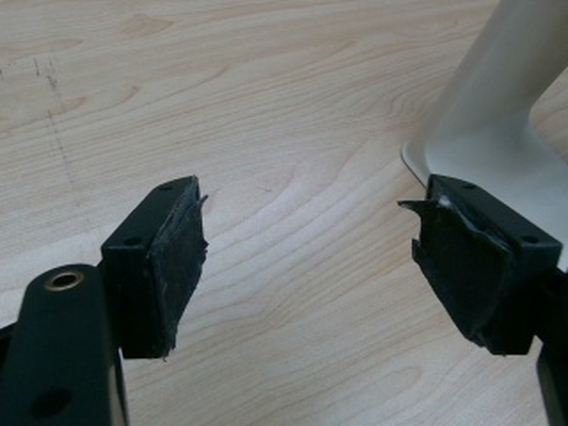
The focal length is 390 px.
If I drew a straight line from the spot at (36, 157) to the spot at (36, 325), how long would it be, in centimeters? 18.9 centimeters
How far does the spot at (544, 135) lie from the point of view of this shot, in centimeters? 29.0 centimeters
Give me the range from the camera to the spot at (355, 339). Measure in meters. 0.189 meters
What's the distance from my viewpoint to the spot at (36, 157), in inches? 8.5 inches
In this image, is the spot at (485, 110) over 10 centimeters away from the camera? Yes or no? Yes
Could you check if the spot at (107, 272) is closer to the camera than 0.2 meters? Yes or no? Yes
